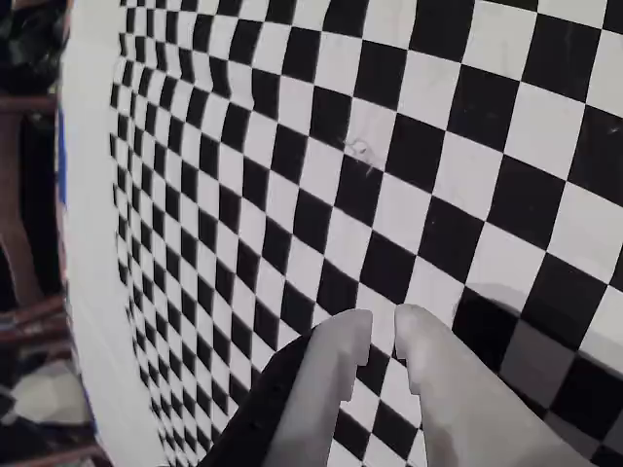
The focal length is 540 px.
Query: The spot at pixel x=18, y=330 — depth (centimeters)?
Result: 120.7 cm
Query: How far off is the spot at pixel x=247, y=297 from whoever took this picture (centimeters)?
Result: 25.2 cm
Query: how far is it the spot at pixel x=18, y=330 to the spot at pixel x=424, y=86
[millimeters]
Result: 1465 mm
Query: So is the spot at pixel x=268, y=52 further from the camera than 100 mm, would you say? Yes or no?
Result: yes
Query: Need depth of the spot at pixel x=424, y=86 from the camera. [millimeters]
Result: 154 mm
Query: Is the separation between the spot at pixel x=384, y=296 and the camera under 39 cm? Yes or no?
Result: yes
